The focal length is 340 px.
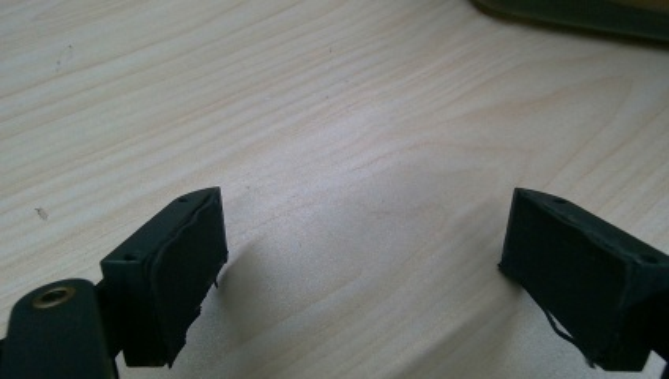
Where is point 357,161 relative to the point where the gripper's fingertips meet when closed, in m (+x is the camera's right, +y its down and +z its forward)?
(-0.002, -0.016, 0.007)

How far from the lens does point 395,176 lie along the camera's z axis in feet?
0.379

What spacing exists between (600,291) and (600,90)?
4.03 inches

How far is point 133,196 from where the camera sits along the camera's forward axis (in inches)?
4.60

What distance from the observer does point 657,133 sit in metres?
0.119

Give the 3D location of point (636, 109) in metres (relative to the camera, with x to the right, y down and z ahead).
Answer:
(0.111, -0.029, 0.124)

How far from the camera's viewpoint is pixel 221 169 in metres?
0.120

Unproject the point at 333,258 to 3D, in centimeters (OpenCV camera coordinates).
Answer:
(0.0, 2.1, 10.3)

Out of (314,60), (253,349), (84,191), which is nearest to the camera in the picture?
(253,349)

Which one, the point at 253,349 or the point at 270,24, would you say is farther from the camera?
the point at 270,24

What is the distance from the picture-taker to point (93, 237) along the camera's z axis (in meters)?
0.110

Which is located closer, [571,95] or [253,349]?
[253,349]

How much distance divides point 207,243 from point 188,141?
0.061m

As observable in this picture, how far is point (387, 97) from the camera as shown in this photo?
133 millimetres

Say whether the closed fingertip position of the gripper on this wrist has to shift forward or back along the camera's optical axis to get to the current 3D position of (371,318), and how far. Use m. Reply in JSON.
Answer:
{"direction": "back", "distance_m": 0.018}

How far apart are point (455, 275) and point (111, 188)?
0.117 metres

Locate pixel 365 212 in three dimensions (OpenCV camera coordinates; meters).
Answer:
(0.010, 0.008, 0.110)

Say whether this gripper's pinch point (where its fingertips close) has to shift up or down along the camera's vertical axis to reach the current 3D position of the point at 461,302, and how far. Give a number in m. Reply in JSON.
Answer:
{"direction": "down", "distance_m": 0.025}

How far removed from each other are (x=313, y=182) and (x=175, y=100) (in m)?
0.069

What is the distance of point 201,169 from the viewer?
12.1 cm

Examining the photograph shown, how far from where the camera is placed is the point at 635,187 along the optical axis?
0.359ft

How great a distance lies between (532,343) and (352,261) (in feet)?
0.170

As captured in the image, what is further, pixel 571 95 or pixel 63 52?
pixel 63 52

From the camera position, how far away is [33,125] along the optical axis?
135 millimetres

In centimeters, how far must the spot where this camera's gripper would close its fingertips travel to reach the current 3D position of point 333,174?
1.6

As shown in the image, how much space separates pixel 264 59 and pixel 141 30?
0.216 feet

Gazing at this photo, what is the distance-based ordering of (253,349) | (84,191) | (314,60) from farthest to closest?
(314,60) > (84,191) > (253,349)
